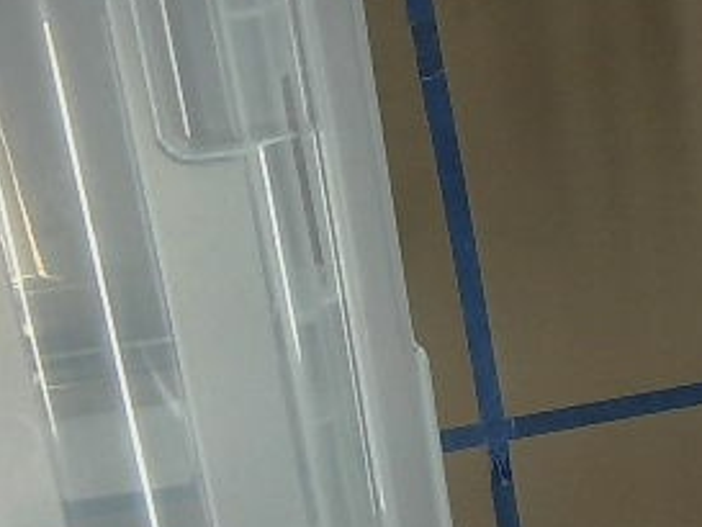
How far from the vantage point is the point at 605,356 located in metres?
0.501

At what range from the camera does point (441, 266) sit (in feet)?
1.612

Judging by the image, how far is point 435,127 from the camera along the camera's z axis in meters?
0.472

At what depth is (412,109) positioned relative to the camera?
0.470 meters

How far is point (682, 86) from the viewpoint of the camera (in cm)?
46.3

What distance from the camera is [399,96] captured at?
18.46 inches

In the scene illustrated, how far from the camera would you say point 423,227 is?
1.596ft

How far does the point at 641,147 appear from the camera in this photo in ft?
1.547

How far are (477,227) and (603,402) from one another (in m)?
0.095

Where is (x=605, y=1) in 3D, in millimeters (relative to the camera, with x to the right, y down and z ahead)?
(99, -102, 453)

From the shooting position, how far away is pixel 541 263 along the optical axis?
489 millimetres

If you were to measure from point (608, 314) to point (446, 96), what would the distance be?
115mm

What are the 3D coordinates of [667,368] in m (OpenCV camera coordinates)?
(0.134, 0.045, 0.502)

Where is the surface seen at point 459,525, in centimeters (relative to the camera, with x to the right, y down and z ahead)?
(4.7, 11.3, 52.9)
